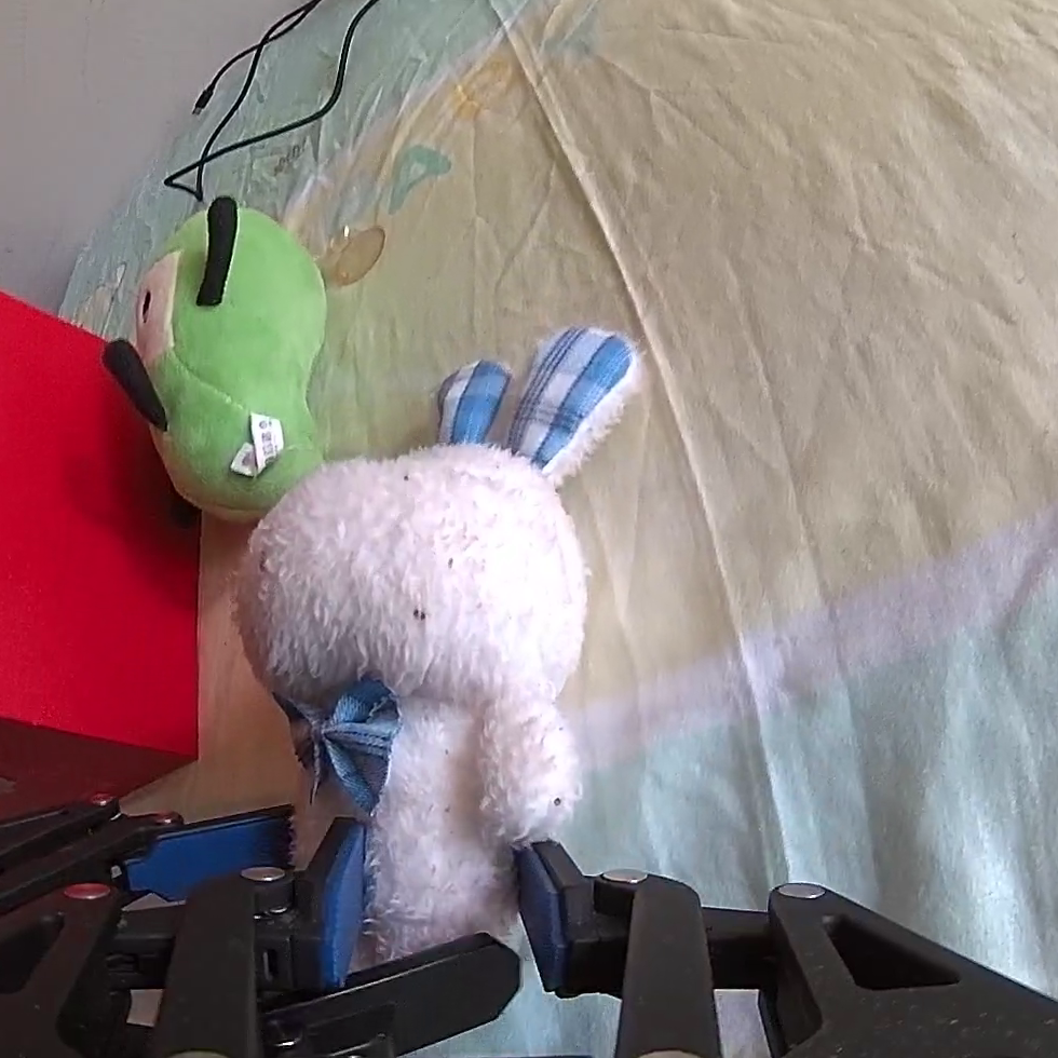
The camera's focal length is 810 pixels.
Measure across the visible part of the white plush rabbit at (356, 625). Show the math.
Physical size ≈ 6.6 cm
Opposite edges: (235, 608), (577, 657)
Apparent size = √((577 − 235)² + (657 − 608)²) = 345 px
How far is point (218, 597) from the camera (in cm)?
31.2
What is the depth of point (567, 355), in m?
0.191
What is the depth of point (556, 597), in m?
0.138
